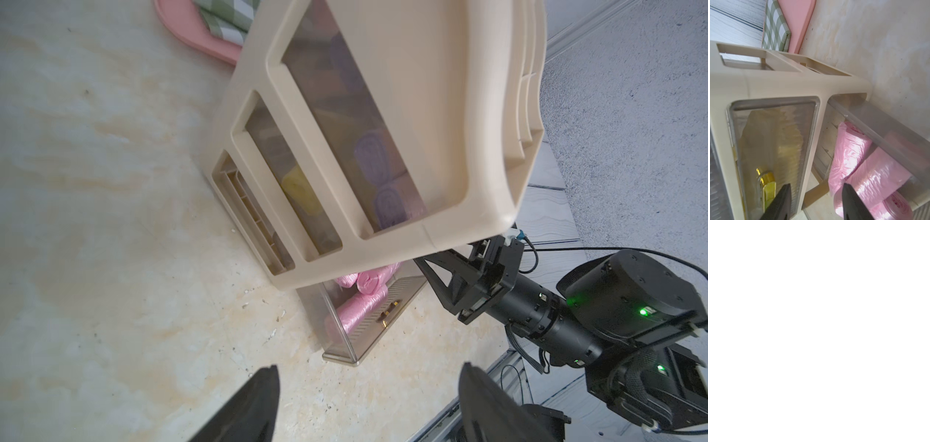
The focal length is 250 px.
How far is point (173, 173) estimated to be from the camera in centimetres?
24.4

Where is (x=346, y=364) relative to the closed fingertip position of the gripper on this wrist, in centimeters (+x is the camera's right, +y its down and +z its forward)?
(-1.6, 7.7, 16.3)

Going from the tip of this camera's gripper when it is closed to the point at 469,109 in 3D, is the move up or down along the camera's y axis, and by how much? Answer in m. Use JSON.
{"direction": "up", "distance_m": 0.095}

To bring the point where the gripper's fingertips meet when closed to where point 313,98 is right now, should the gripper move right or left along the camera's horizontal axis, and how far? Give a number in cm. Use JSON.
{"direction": "left", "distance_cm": 3.0}

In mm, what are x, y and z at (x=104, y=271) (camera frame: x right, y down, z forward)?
(-205, 27, 197)

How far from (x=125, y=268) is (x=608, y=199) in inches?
33.95

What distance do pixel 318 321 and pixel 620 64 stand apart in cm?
83.1

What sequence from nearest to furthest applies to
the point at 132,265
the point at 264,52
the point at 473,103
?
the point at 473,103, the point at 264,52, the point at 132,265

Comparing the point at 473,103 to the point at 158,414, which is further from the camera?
the point at 158,414

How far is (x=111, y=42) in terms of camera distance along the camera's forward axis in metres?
0.236

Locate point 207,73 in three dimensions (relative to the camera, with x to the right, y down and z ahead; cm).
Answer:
(-18.1, -17.6, 29.0)

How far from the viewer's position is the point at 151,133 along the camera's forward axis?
240 millimetres

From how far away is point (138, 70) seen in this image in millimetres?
245

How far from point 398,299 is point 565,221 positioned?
562mm

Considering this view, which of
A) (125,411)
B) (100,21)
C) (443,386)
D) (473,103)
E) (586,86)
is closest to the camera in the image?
(473,103)

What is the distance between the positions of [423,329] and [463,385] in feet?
1.248

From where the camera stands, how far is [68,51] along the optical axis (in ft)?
0.703

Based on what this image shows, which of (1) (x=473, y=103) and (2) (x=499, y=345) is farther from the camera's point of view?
(2) (x=499, y=345)

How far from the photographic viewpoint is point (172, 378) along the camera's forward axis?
8.21 inches

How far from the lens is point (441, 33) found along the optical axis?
95mm

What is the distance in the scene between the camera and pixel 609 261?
21.4 cm

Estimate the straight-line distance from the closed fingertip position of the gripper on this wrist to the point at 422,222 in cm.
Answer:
7.3

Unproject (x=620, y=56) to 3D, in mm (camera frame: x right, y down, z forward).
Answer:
(586, -380, 562)

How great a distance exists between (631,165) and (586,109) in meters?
0.160

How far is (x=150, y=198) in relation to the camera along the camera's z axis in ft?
0.745

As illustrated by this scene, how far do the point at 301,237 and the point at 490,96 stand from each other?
0.169 meters

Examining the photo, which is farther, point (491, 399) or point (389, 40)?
point (389, 40)
